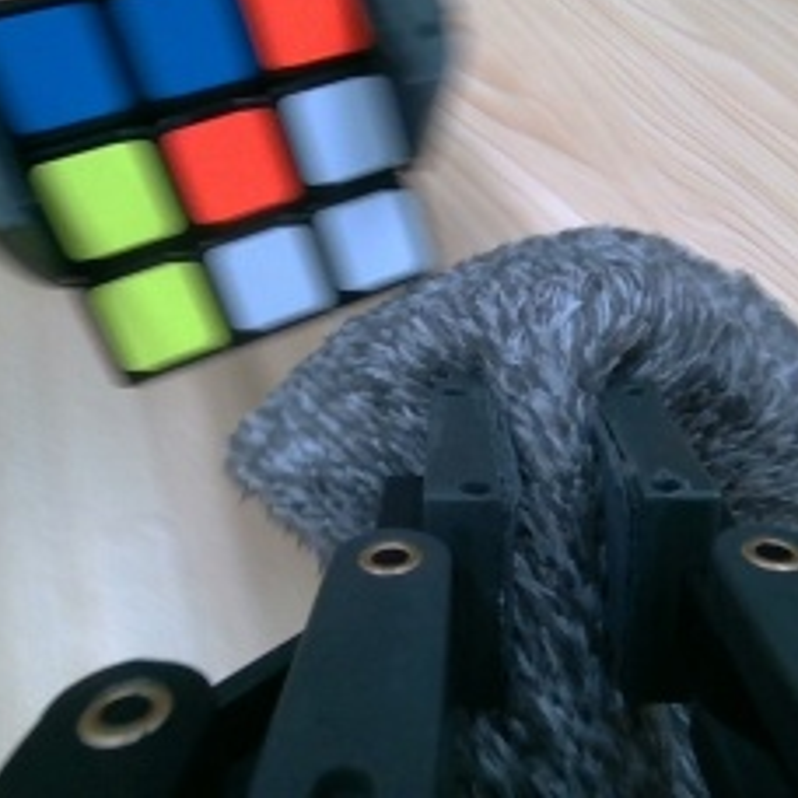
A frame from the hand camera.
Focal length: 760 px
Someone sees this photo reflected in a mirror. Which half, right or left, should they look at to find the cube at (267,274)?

right

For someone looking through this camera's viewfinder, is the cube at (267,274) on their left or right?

left

